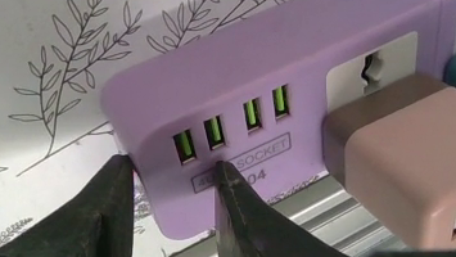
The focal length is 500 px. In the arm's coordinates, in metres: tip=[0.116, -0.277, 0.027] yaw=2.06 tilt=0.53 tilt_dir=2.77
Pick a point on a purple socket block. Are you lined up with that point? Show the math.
Purple socket block: pixel (289, 45)
Where the gripper would land: (172, 168)
Gap right in the picture ≈ 0.037 m
Gap up in the picture ≈ 0.033 m
Picture right, in the arm's axes = (cos(yaw), sin(yaw)) = (cos(2.06), sin(2.06)) = (-0.470, 0.883)
Picture up, in the arm's axes = (-sin(yaw), cos(yaw)) = (-0.883, -0.470)
Move = gap right × picture right + gap up × picture up = 0.037 × (-0.470, 0.883) + 0.033 × (-0.883, -0.470) = (-0.047, 0.017) m
Target = tip + move = (0.116, -0.277) + (-0.047, 0.017) = (0.069, -0.260) m
Length of the move = √((-0.047)² + 0.017²) = 0.050 m
Lined up (within 0.02 m)? 0.050 ≥ 0.02, so no
